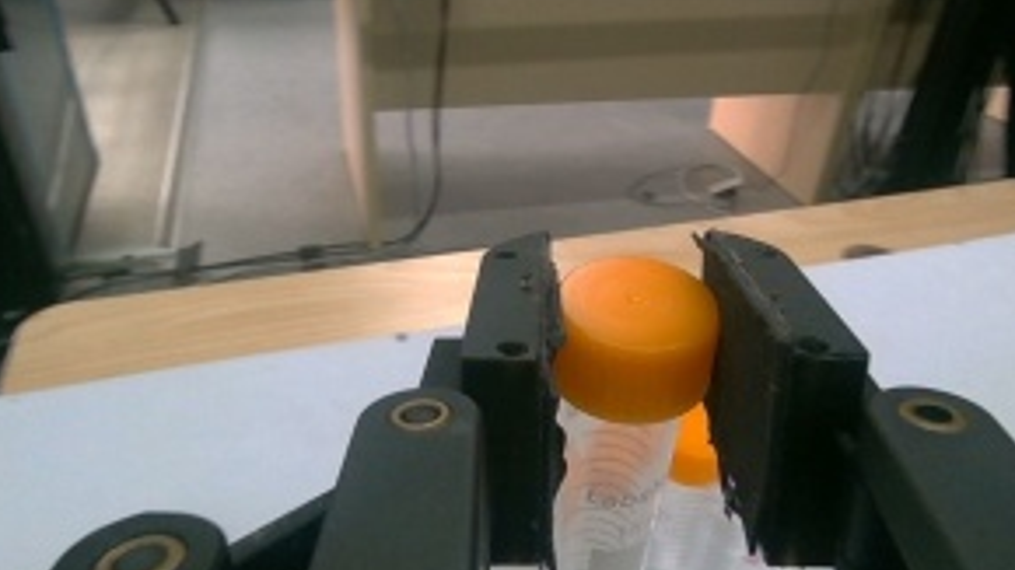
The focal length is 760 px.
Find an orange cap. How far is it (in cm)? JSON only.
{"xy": [635, 361], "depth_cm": 9.5}
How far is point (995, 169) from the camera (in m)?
1.608
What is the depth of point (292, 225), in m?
1.789
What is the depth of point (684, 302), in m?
0.103
